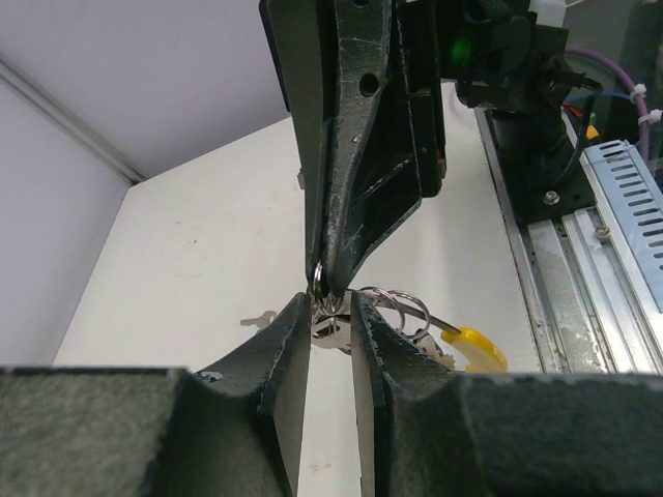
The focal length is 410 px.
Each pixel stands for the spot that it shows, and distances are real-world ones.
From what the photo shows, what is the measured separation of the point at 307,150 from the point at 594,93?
38.0 centimetres

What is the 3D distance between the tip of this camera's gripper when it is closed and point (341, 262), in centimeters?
1.5

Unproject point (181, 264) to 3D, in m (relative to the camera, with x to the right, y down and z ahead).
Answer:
(-0.231, 0.019, 0.624)

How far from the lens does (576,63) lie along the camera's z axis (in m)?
0.467

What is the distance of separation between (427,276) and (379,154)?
0.819 feet

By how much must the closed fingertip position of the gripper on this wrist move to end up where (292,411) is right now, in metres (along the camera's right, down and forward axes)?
(-0.010, 0.022, -0.048)

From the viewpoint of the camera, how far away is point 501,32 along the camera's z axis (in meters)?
0.261

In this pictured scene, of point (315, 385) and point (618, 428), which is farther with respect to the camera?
point (315, 385)

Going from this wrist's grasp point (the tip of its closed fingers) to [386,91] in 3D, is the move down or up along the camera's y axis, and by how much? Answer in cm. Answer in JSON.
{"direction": "up", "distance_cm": 8.6}

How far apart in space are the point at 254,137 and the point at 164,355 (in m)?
0.402

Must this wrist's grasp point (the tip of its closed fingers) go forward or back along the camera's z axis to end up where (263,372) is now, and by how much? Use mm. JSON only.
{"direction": "back", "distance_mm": 72}

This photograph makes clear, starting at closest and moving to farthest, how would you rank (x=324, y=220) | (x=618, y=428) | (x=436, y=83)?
(x=618, y=428) → (x=324, y=220) → (x=436, y=83)

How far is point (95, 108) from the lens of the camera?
782mm

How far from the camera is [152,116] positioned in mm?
791

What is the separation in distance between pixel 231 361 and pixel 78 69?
2.755ft

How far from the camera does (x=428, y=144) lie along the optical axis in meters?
0.187

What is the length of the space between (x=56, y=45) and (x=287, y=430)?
2.760 ft

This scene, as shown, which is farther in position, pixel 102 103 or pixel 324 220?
pixel 102 103

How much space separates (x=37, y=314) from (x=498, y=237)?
719 mm

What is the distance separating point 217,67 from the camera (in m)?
0.701

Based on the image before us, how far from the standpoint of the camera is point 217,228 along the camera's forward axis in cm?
63.1

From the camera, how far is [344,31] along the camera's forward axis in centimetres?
15.1

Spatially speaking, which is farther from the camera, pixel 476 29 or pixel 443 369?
pixel 476 29

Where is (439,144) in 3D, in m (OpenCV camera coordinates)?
(0.051, -0.051, 0.193)

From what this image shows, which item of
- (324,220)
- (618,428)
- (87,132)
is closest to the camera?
(618,428)

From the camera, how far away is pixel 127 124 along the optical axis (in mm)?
811

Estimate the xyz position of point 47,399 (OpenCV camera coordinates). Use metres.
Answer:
(-0.023, 0.012, 0.033)
